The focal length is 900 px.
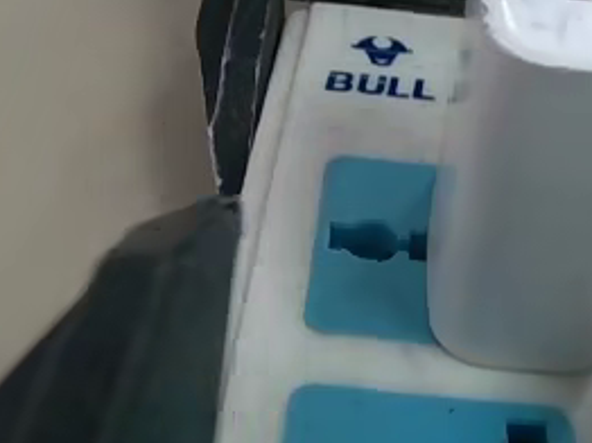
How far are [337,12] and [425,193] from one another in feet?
0.18

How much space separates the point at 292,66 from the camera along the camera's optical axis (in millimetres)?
162

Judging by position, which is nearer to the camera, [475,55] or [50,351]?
[50,351]

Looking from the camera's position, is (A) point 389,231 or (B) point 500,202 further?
(A) point 389,231

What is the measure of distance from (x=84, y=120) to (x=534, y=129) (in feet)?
0.43

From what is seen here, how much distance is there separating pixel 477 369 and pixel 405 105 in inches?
2.17

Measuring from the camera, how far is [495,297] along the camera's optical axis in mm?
106

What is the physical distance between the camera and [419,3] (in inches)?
7.61

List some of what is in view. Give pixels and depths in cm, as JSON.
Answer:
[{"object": "white charger", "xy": [563, 143], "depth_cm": 9.0}]

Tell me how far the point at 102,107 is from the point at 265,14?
50 millimetres

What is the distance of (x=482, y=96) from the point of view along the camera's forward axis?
92 millimetres

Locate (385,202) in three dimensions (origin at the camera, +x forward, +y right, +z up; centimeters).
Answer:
(13.4, 1.4, 0.3)

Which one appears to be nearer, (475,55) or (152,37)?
(475,55)

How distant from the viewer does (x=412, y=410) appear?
4.31 inches

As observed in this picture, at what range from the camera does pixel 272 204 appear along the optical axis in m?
0.14

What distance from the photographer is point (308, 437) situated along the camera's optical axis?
0.11m

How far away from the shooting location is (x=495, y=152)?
9.3 centimetres

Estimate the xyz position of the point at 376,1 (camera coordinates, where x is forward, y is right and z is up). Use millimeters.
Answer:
(196, 18, 49)
